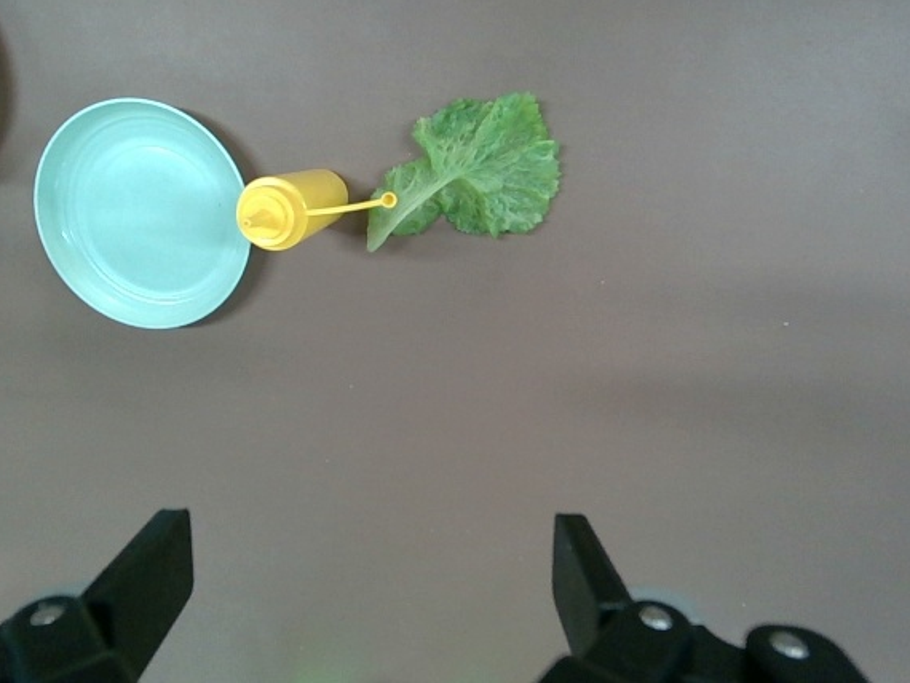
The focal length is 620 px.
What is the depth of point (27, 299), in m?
0.595
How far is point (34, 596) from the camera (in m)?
0.688
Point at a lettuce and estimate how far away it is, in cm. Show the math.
Pixel: (487, 173)
Opposite edges: (385, 178), (556, 159)
Size in pixels = √((556 - 385)² + (178 - 159)²) = 172 px
True size ≈ 13.8 cm
Depth = focal length · true size / size in pixels = 620 · 13.8 / 172 = 49.7 cm
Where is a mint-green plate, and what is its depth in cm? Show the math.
Pixel: (139, 189)
Opposite edges: (128, 99), (153, 328)
Size in pixels = √((153 - 128)² + (328 - 99)²) = 230 px
True size ≈ 19.9 cm
Depth = focal length · true size / size in pixels = 620 · 19.9 / 230 = 53.6 cm
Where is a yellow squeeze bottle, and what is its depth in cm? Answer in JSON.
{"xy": [281, 208], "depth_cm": 38.5}
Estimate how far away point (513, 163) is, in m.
0.494
